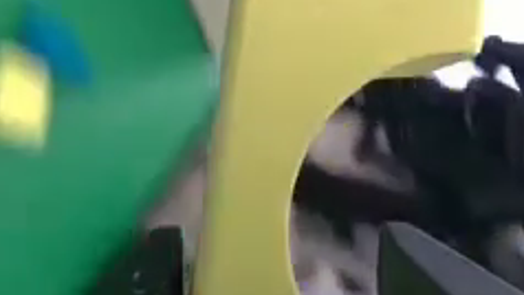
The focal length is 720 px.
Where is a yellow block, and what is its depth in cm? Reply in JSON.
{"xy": [14, 91], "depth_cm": 33.0}
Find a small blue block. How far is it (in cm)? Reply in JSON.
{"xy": [49, 40], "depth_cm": 34.8}
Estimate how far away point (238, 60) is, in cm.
8.6
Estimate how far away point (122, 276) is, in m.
0.08
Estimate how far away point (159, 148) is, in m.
0.45
